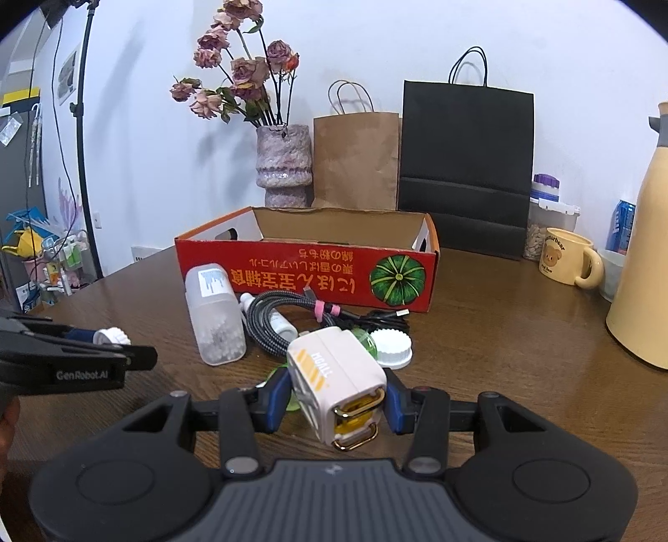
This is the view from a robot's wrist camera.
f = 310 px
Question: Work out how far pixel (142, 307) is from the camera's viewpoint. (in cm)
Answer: About 36 centimetres

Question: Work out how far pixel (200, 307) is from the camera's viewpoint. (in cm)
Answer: About 23 centimetres

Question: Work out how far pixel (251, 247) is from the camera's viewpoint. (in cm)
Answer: About 35 centimetres

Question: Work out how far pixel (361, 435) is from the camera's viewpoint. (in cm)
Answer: About 13 centimetres

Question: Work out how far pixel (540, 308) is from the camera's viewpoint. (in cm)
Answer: About 35 centimetres

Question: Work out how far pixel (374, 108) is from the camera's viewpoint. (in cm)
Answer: About 62 centimetres

